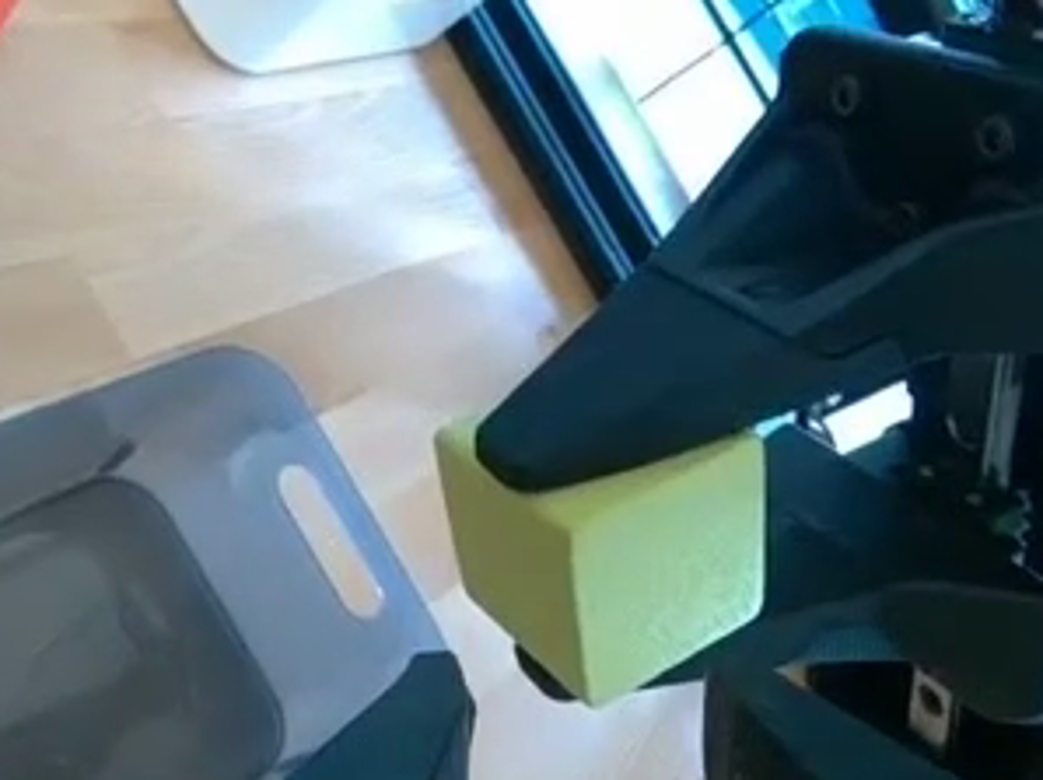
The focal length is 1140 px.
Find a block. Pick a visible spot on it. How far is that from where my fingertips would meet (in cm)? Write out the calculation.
Where the fingertips would meet: at (567, 713), depth: about 11.0 cm
Block: at (610, 561), depth: about 14.8 cm
Forward = object depth - fingertip depth = 14.8 - 11.0 = 3.8 cm
Right of the fingertips: about 0.9 cm
Down from the fingertips: about -1.3 cm
Total distance = sqrt(forward^2 + right^2 + down^2) = sqrt(3.8^2 + 0.9^2 + (-1.3)^2) = 4.1 cm
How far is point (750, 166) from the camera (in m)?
0.180
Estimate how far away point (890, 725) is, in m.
0.235
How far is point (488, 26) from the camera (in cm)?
69.2
